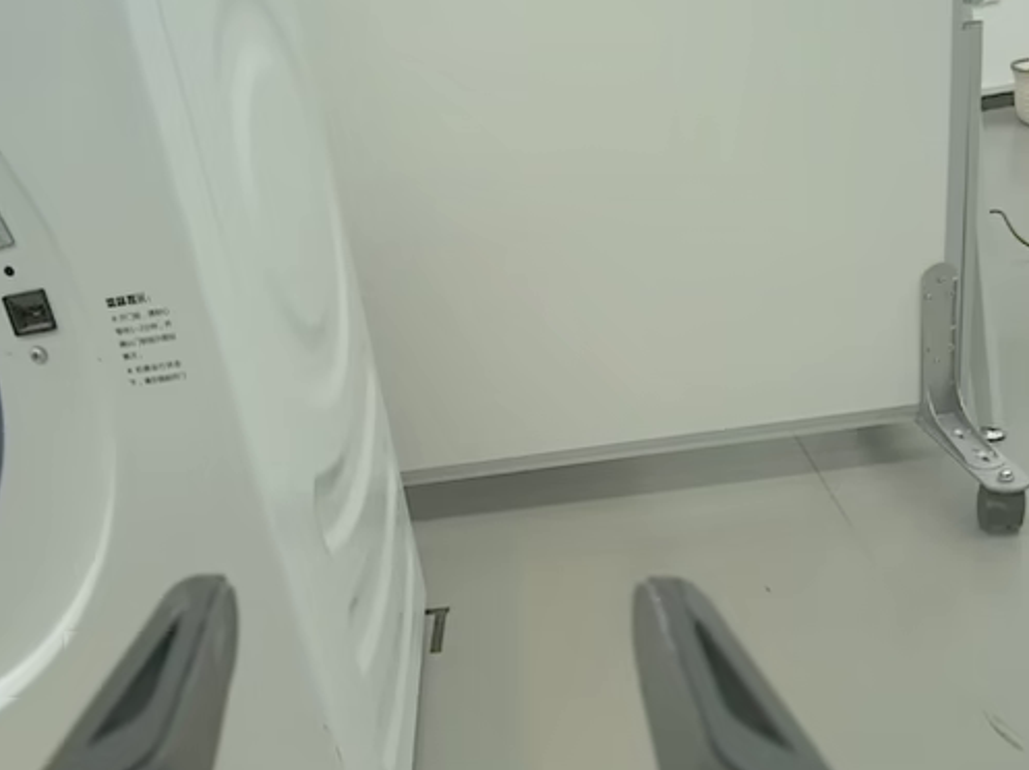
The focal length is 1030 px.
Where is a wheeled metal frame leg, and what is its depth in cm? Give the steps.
Location: (980, 450)
Endpoints: (921, 291), (1002, 533)
Span in the image = √((1002 - 921)² + (533 - 291)²) = 255 px
Real span ≈ 25.2 cm
Distance = focal length × real span / span in the image = 1030 × 25.2 / 255 = 101.8 cm
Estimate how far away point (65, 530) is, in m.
0.539
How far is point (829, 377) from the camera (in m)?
1.078
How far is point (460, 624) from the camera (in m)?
1.009
